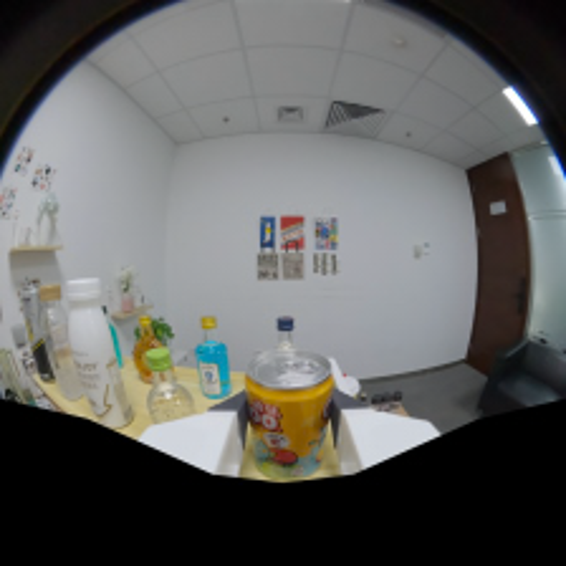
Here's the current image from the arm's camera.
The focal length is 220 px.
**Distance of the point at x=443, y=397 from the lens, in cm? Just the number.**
148.0

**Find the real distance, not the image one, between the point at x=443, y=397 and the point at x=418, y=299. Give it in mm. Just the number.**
1075

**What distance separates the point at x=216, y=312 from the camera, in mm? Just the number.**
1972

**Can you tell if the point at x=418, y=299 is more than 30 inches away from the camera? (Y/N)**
Y

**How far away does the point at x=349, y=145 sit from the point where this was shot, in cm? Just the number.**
183.1

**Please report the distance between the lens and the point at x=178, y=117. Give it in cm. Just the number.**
135.2

